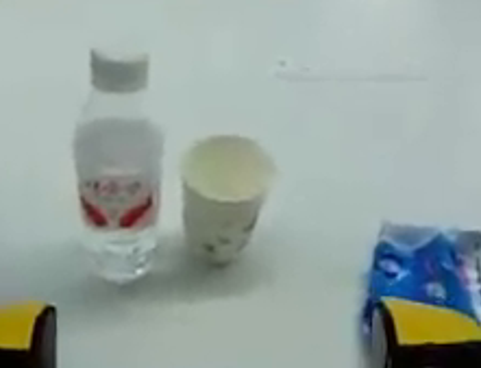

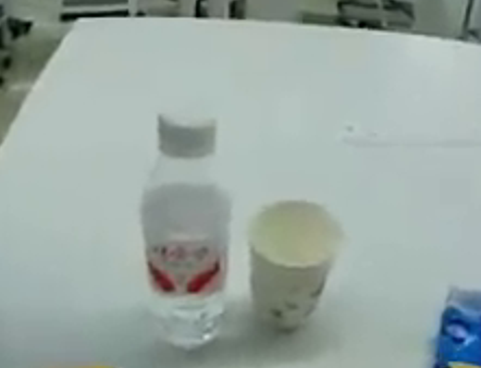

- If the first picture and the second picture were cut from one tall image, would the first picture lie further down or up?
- down
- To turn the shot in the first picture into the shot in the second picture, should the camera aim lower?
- no
